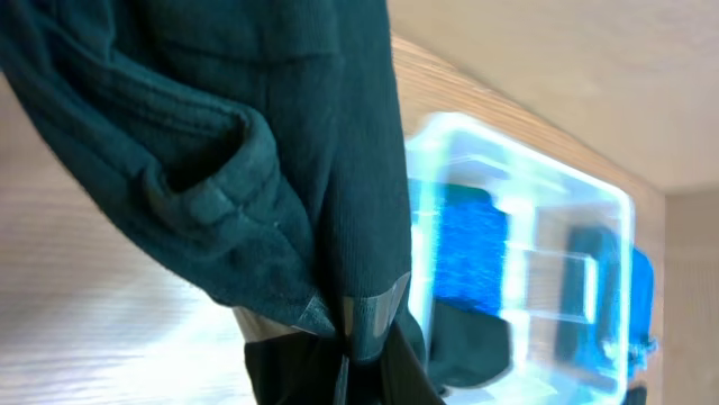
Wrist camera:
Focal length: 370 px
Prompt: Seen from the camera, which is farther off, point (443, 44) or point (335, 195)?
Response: Point (443, 44).

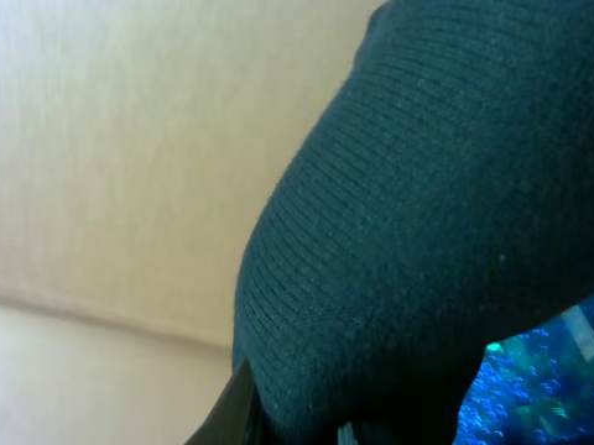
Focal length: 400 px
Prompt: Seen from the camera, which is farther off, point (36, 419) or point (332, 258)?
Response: Point (36, 419).

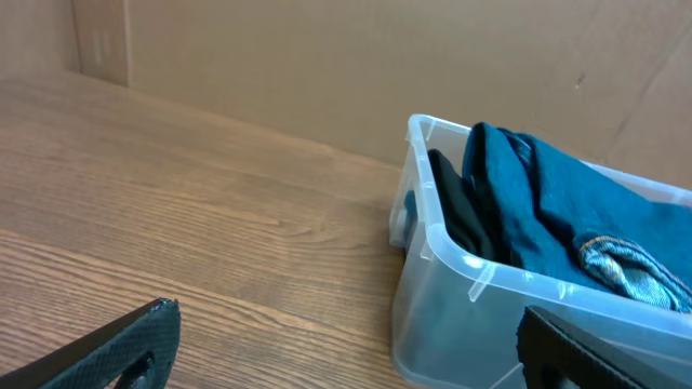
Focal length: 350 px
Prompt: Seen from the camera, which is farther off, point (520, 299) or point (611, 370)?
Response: Point (520, 299).

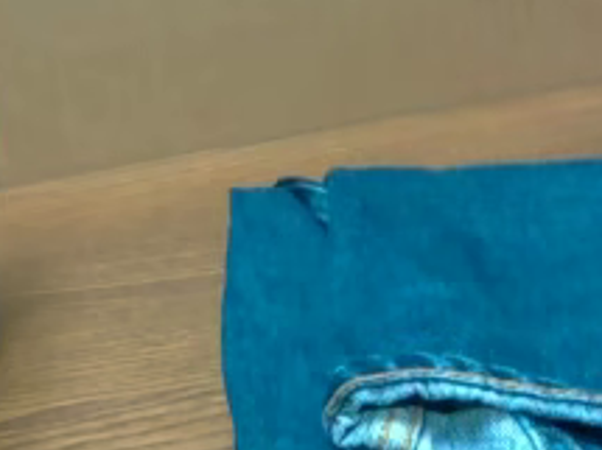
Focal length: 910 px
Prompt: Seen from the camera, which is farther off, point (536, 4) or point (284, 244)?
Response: Point (536, 4).

